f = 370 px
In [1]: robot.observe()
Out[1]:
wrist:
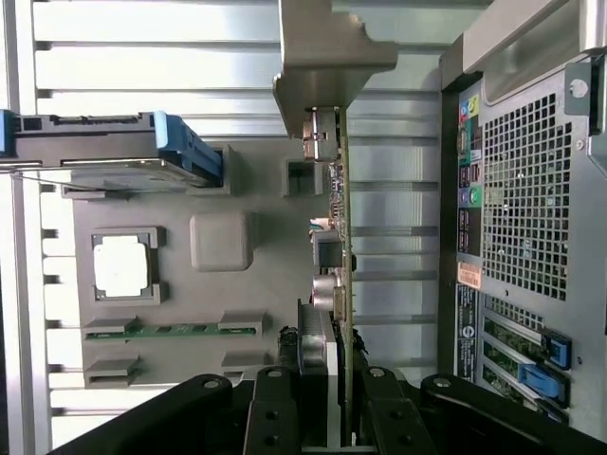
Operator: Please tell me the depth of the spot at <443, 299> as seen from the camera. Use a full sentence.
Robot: Looking through the camera, the spot at <443, 299> is about 32.0 cm away.
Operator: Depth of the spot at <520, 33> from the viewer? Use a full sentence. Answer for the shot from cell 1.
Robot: Relative to the camera, the spot at <520, 33> sits at a depth of 21.0 cm.
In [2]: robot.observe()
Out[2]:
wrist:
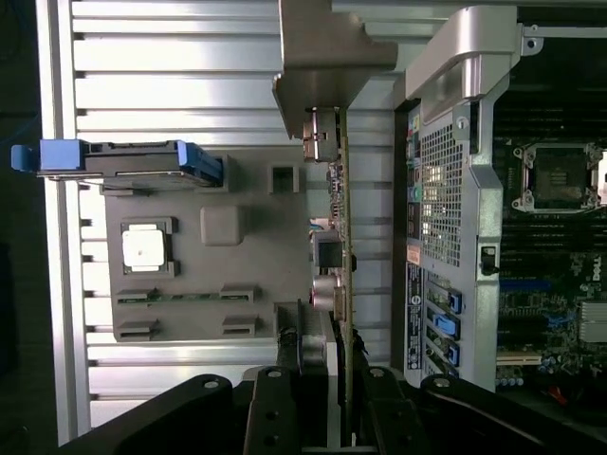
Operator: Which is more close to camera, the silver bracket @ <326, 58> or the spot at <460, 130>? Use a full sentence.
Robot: Measured from the camera, the closer of the silver bracket @ <326, 58> and the spot at <460, 130> is the silver bracket @ <326, 58>.
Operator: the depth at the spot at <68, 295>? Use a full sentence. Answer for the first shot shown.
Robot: The spot at <68, 295> is at a depth of 32.5 cm.
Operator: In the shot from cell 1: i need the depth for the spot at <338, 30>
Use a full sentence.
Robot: The spot at <338, 30> has a depth from the camera of 8.7 cm.
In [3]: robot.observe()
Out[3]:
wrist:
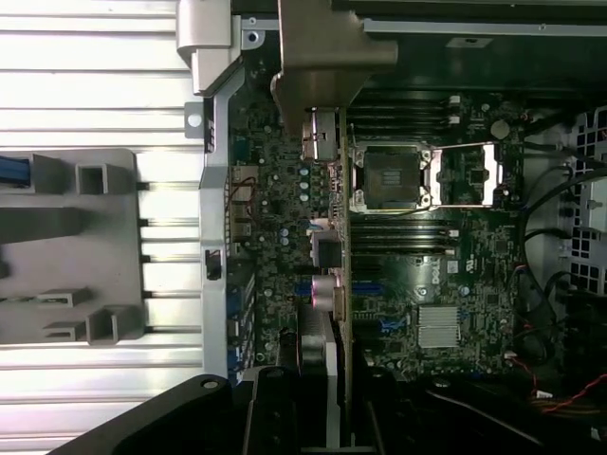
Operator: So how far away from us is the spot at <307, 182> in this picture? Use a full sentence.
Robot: From the lens, the spot at <307, 182> is about 38.9 cm away.
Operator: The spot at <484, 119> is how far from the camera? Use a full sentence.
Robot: The spot at <484, 119> appears at a camera distance of 39.1 cm.
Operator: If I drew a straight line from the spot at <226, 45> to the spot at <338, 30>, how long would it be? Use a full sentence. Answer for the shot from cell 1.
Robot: From the spot at <226, 45> to the spot at <338, 30> it is 26.9 cm.
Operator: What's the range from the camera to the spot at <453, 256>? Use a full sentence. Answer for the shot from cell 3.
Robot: The distance between the lens and the spot at <453, 256> is 39.9 cm.
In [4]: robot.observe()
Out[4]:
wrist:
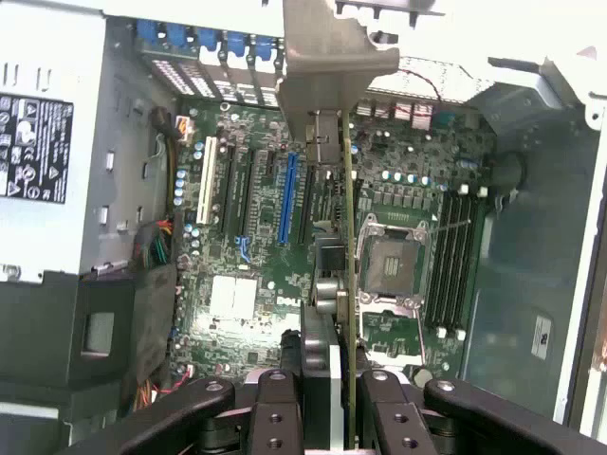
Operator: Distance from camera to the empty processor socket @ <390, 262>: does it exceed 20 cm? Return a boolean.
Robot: true
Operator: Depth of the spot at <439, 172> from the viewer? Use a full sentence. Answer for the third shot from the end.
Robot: The depth of the spot at <439, 172> is 31.6 cm.
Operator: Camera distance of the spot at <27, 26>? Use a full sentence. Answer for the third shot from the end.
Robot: The camera sees the spot at <27, 26> at a depth of 123.3 cm.
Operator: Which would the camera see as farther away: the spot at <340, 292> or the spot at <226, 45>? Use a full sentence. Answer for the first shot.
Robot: Out of the spot at <340, 292> and the spot at <226, 45>, the one further from the camera is the spot at <226, 45>.
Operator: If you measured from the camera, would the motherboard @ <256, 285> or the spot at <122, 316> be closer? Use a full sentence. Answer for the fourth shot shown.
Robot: The nearer to the camera, of the motherboard @ <256, 285> and the spot at <122, 316>, is the spot at <122, 316>.
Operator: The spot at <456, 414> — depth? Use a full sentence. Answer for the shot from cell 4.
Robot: Along the camera's viewing axis, the spot at <456, 414> is 9.5 cm out.
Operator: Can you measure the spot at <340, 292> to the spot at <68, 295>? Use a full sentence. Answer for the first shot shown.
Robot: The direct distance between the spot at <340, 292> and the spot at <68, 295> works out to 29.6 cm.
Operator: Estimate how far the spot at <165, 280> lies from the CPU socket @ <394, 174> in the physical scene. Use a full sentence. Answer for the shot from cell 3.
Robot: From the CPU socket @ <394, 174> to the spot at <165, 280> it is 27.2 cm.
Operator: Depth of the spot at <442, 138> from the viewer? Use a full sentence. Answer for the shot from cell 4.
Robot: Looking through the camera, the spot at <442, 138> is about 38.2 cm away.
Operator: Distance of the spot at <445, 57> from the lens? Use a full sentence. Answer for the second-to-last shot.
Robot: The image puts the spot at <445, 57> at a depth of 29.4 cm.
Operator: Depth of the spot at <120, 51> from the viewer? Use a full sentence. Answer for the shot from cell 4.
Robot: The spot at <120, 51> lies at roughly 24.9 cm from the camera.
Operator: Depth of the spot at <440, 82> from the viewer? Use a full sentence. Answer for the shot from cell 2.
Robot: In camera coordinates, the spot at <440, 82> has a depth of 30.0 cm.
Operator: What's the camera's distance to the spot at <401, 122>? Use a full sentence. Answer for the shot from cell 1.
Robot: The range from the camera to the spot at <401, 122> is 32.6 cm.
